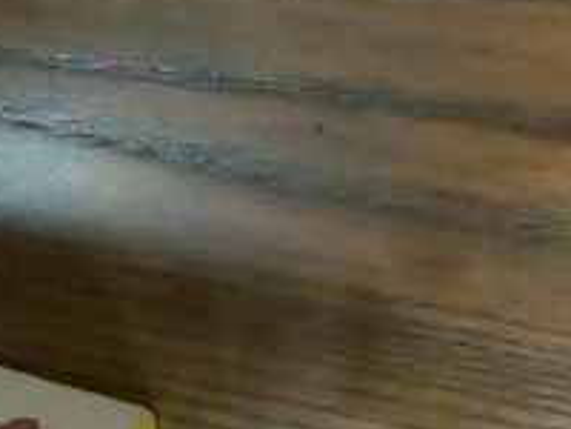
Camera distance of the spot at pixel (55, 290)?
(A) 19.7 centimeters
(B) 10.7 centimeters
B
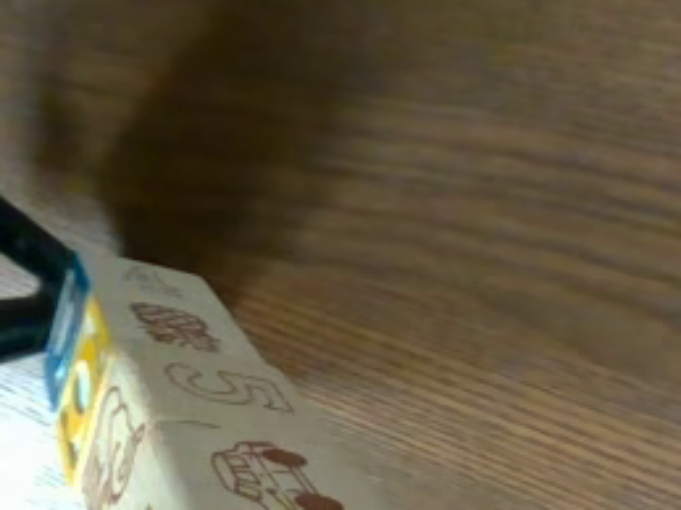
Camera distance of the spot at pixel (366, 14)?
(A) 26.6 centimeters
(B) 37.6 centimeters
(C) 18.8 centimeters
C
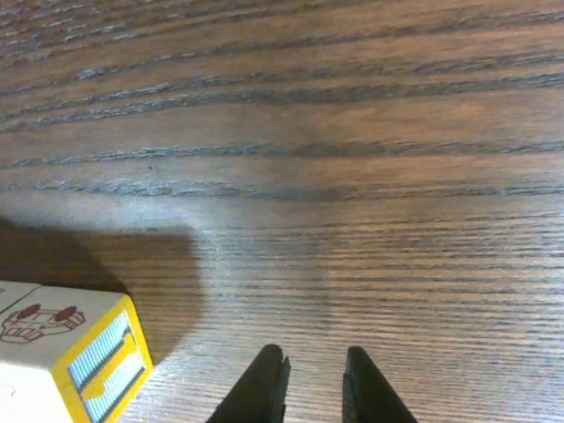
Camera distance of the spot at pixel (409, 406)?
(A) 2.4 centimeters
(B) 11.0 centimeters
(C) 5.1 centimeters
B
